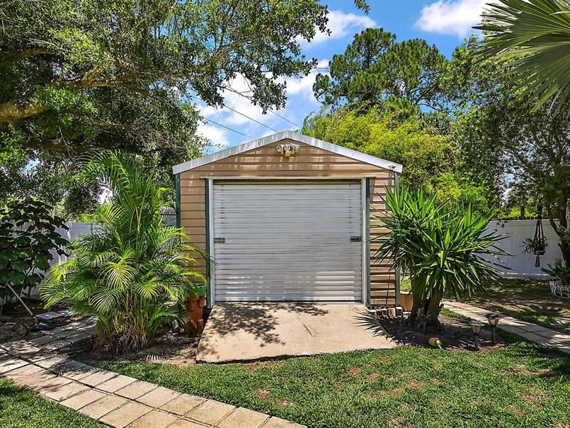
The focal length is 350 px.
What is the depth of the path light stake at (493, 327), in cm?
412.1
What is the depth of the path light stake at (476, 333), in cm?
404.7
